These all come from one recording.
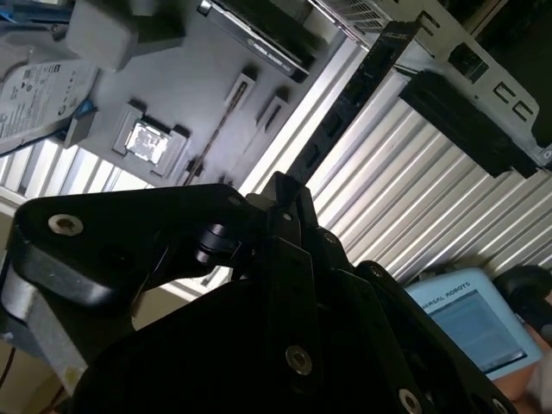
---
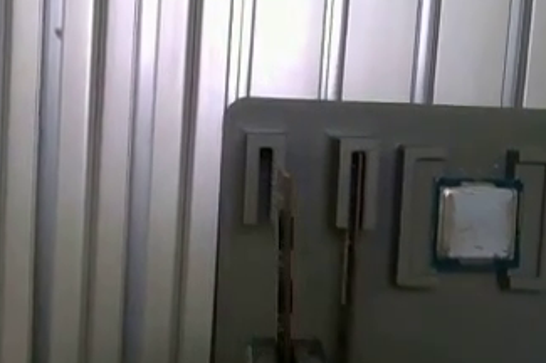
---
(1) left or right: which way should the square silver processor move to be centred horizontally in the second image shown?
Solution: left
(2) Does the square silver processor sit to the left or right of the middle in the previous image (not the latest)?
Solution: left
